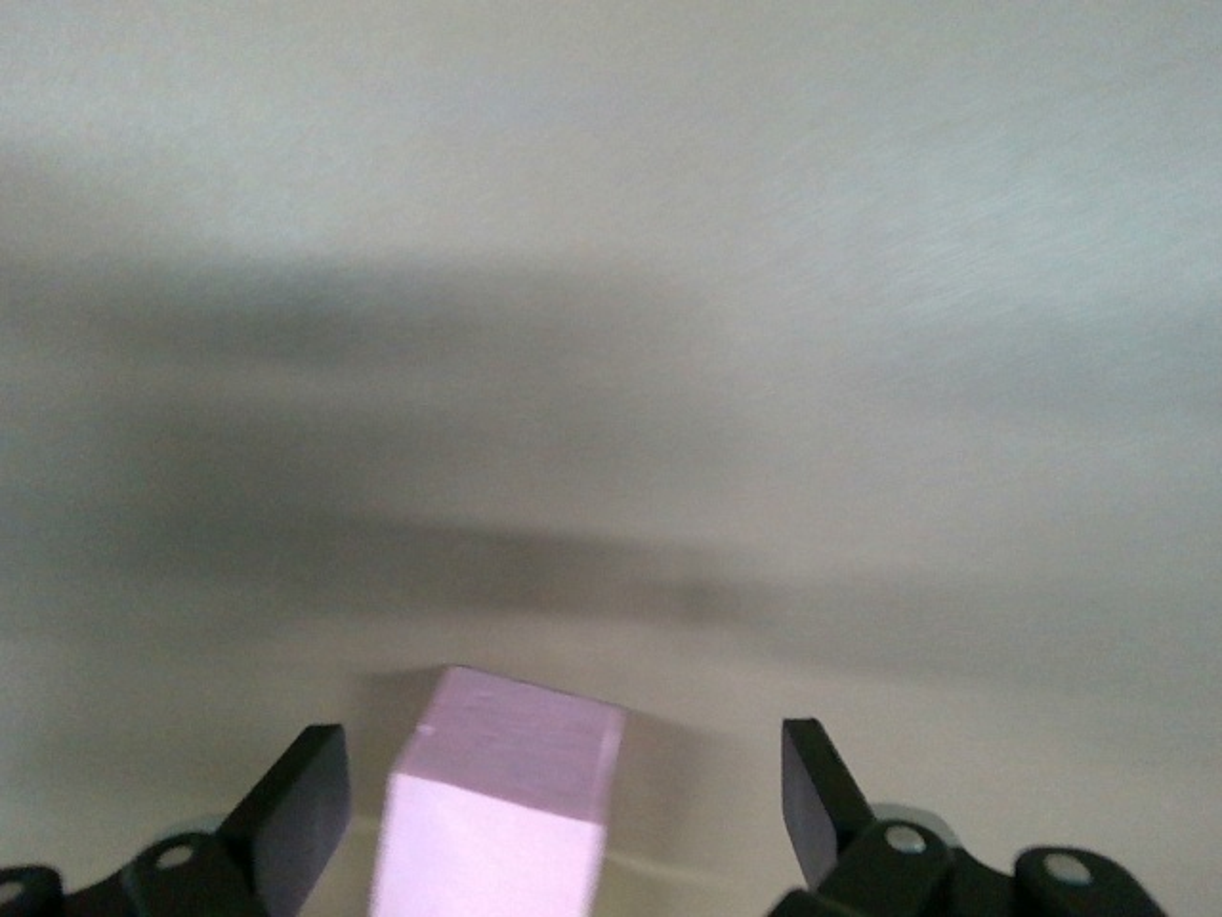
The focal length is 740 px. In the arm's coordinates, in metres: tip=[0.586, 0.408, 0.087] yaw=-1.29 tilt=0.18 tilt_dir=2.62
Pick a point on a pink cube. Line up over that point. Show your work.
Pink cube: at (493, 820)
Where the gripper would land: (614, 577)
Error right in the picture ≈ -0.028 m
Error up in the picture ≈ -0.049 m
Picture right, in the arm's axes = (cos(yaw), sin(yaw)) = (cos(-1.29), sin(-1.29)) = (0.277, -0.961)
Picture up, in the arm's axes = (-sin(yaw), cos(yaw)) = (0.961, 0.277)
Move = error right × picture right + error up × picture up = -0.028 × (0.277, -0.961) + (-0.049) × (0.961, 0.277) = (-0.055, 0.013) m
Target = tip + move = (0.586, 0.408) + (-0.055, 0.013) = (0.531, 0.421) m
Length of the move = √((-0.055)² + 0.013²) = 0.057 m
Lined up before the move (within 0.02 m)? 0.057 ≥ 0.02, so no
